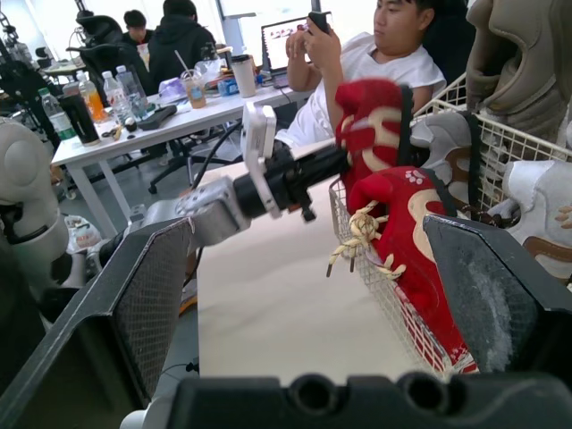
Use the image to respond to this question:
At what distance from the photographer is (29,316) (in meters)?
0.297

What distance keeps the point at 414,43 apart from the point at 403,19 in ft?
0.279

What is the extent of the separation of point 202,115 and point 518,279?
1456mm

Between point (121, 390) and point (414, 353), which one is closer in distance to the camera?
point (121, 390)

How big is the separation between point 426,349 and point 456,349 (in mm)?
38

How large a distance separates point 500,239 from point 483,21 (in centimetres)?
28.6

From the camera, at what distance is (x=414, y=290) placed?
25.6cm

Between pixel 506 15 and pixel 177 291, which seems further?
pixel 506 15

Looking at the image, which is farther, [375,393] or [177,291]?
[177,291]

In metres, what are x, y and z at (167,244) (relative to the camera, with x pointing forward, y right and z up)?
(0.085, -0.030, -0.007)

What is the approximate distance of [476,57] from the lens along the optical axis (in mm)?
310

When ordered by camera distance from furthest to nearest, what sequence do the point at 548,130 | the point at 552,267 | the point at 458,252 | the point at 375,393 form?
the point at 548,130 > the point at 552,267 > the point at 458,252 > the point at 375,393

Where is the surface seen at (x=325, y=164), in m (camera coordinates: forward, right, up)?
(0.359, 0.039, 0.054)

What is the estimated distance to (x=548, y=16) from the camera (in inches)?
9.56

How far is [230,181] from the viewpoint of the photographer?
14.52 inches

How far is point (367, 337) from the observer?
0.364 metres

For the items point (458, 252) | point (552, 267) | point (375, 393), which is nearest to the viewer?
point (375, 393)

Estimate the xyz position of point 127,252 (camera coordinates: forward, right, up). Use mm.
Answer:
(73, -34, -8)

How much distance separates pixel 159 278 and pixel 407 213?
21.5cm

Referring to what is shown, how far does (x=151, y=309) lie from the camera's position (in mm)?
73

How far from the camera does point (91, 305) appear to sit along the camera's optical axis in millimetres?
61

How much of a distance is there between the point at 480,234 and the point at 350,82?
28.3 centimetres

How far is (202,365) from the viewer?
372 mm
